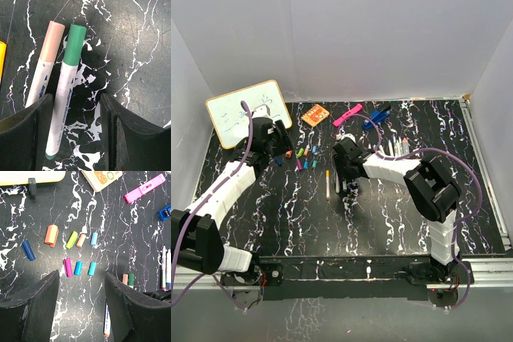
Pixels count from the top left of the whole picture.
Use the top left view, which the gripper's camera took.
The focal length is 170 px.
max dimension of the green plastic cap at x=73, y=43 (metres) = 0.03
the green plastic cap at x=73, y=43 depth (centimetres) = 13
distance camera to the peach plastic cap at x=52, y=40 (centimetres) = 13
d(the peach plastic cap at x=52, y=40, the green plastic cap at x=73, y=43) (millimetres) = 16
